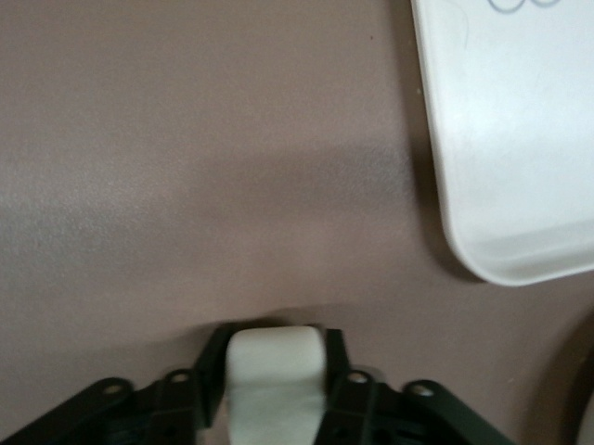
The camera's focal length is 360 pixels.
What's the depth to point x=147, y=206? Report lengths in millimetres. Leave out the unit. 150
Need depth of the bun at x=276, y=366 from the camera. Report lengths in millimetres. Leave out the unit. 125
is point x=255, y=360 nearer to camera compared to point x=35, y=331 yes
What depth does the camera see point x=508, y=27 at? Report lengths in millimetres. Leave out the unit. 160
Can you tell how far point x=19, y=192 is from the camera? Report lengths in millimetres. Leave out the unit. 142
